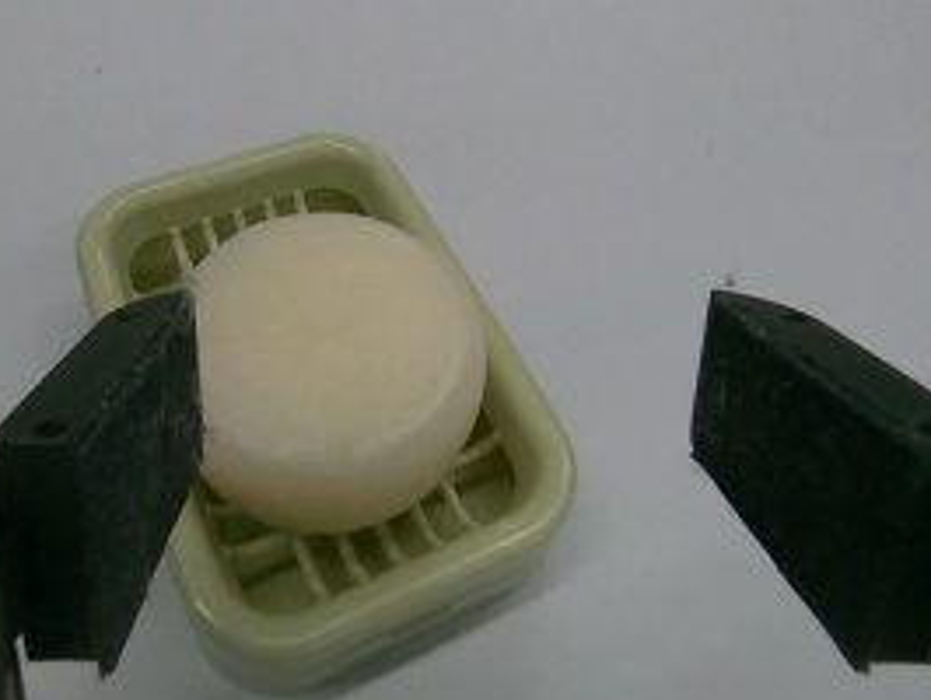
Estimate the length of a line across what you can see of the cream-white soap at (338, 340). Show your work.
True size ≈ 6.7 cm
Edge pixels: (329, 216), (352, 530)
Size in the image = √((352 − 329)² + (530 − 216)²) = 315 px
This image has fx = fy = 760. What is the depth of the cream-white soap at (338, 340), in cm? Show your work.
Distance from the camera = focal length × true size ÷ size in the image = 760 × 6.7 ÷ 315 = 16.2 cm
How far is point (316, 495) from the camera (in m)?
0.14
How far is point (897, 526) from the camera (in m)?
0.07
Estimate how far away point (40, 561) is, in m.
0.07
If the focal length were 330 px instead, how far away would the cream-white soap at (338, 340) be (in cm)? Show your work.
Distance from the camera = focal length × true size ÷ size in the image = 330 × 6.7 ÷ 315 = 7.0 cm
